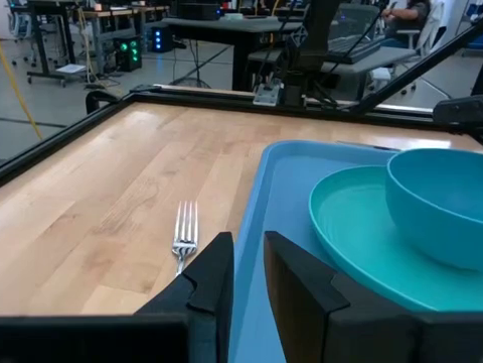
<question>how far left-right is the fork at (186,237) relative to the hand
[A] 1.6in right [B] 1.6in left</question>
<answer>[B] 1.6in left</answer>
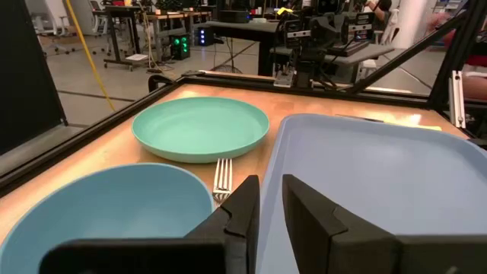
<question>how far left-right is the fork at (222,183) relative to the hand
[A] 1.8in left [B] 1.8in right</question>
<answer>[A] 1.8in left</answer>
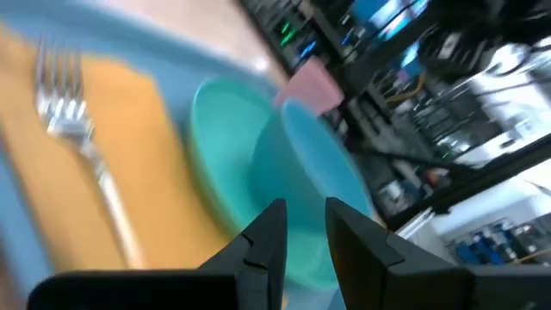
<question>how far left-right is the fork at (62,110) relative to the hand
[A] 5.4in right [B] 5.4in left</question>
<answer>[B] 5.4in left</answer>
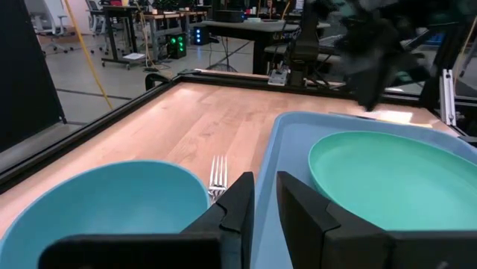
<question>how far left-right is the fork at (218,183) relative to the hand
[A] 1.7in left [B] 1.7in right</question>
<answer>[A] 1.7in left</answer>
